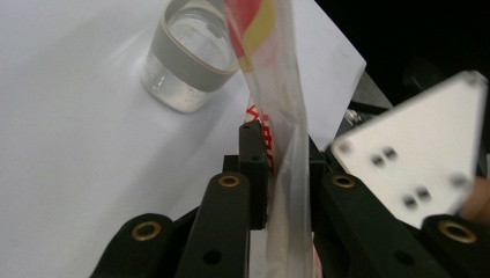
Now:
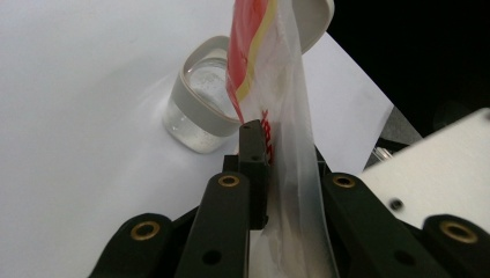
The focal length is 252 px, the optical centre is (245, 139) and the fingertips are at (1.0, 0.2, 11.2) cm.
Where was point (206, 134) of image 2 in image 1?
[191, 90]
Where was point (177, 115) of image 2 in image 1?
[159, 71]
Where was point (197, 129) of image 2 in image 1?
[181, 85]
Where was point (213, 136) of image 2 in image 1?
[198, 91]
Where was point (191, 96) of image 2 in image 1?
[175, 47]
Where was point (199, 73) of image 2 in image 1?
[177, 27]
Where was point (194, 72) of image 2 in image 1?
[173, 24]
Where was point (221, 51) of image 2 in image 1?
[201, 0]
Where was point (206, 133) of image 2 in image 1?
[191, 89]
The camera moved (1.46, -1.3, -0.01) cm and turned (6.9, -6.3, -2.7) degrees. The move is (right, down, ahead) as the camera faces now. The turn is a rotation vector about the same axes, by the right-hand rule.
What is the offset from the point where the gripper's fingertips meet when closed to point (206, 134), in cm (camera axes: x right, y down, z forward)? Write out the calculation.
Same point in image 1: (191, 90)
Lens distortion: small
With the camera's turn undone = (191, 90) rotated by (-6.9, 6.3, 2.7) degrees = (222, 120)
Shift in x = 222 - 206 = 16 px
Pixels from centre = 222 - 245 = -23 px
Depth = (focal length * move right - pixels from centre * move ahead) / shift = (252 * 1.46 - (-23) * (-0.01)) / 16 = (367.92 - 0.23) / 16 = 367.69 / 16 = 23.0 cm
Right of the camera = (x - centre x) * depth / focal length = (206 - 245) * 23.0 / 252 = -3.6 cm
Down from the camera = (y - centre y) * depth / focal length = (134 - 139) * 23.0 / 252 = -0.5 cm
From the fingertips = (right, down, depth) - fingertips = (-3.6, -0.5, 23.0) - (1.0, 0.2, 11.2) = (-4.6, -0.7, 11.8) cm
Between the fingers? no
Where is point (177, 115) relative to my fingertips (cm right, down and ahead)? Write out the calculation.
Same point in image 1: (159, 71)
Lens distortion: small
With the camera's turn undone = (159, 71) rotated by (-6.9, 6.3, 2.7) degrees = (193, 101)
Shift in x = 193 - 177 = 16 px
Pixels from centre = 193 - 245 = -52 px
Depth = (focal length * move right - pixels from centre * move ahead) / shift = (252 * 1.46 - (-52) * (-0.01)) / 16 = (367.92 - 0.52) / 16 = 367.4 / 16 = 23.0 cm
Right of the camera = (x - centre x) * depth / focal length = (177 - 245) * 23.0 / 252 = -6.2 cm
Down from the camera = (y - centre y) * depth / focal length = (115 - 139) * 23.0 / 252 = -2.2 cm
From the fingertips = (right, down, depth) - fingertips = (-6.2, -2.2, 23.0) - (1.0, 0.2, 11.2) = (-7.2, -2.4, 11.8) cm
Between the fingers? no
